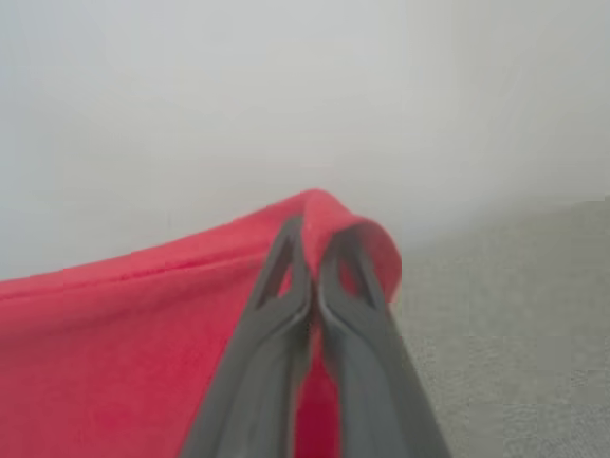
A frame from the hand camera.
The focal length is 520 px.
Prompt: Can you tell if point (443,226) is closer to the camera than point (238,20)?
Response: No.

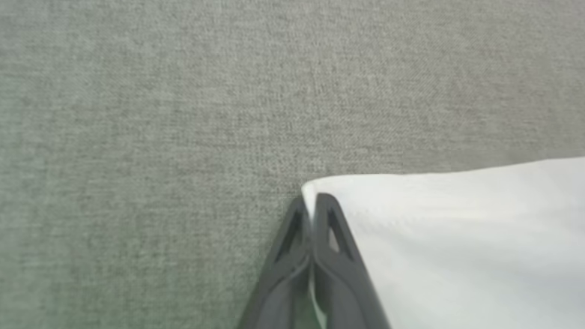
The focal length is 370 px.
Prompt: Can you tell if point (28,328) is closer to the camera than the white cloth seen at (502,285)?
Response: Yes.

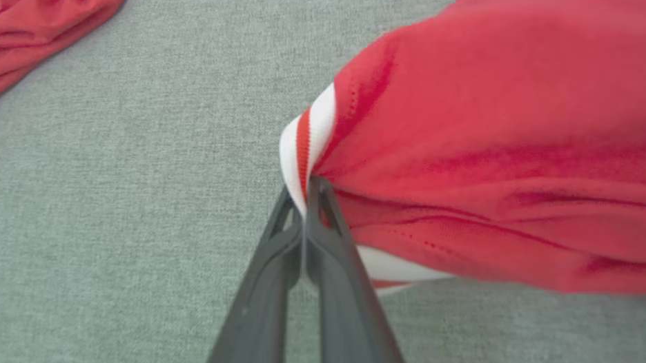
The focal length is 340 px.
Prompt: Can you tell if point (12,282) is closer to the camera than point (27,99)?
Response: Yes.

